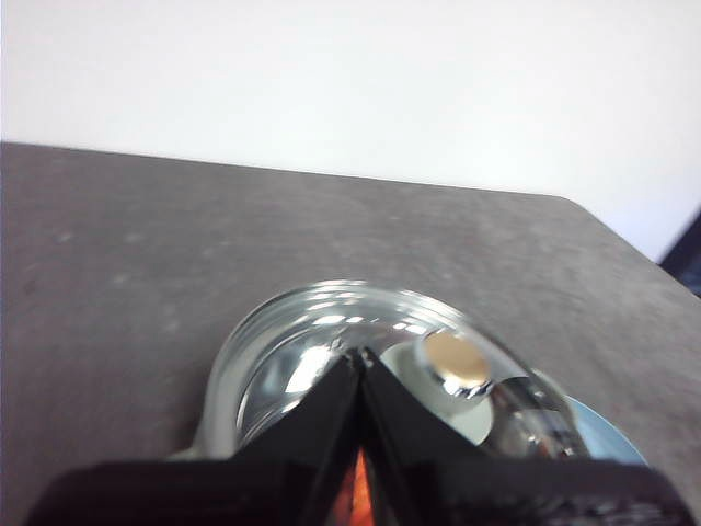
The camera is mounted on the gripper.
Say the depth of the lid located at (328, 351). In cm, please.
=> roughly 36.0cm
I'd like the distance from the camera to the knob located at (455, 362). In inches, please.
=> roughly 10.0in
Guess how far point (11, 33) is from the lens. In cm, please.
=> roughly 54.8cm
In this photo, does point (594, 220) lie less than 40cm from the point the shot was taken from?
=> no
